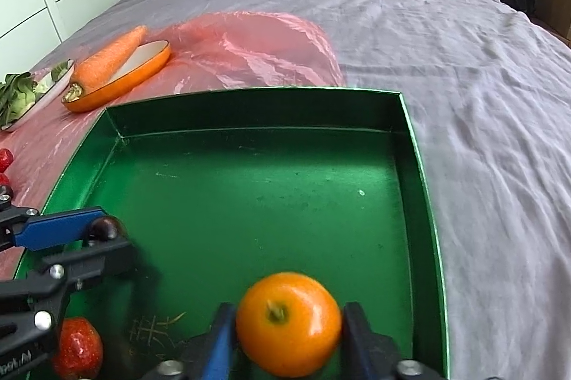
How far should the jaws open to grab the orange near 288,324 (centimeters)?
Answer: Around 3.8 cm.
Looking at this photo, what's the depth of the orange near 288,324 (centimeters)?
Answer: Around 9.6 cm.
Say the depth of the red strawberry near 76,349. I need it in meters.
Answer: Around 0.107 m.
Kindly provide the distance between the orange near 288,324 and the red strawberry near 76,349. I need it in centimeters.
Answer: Around 10.1 cm.
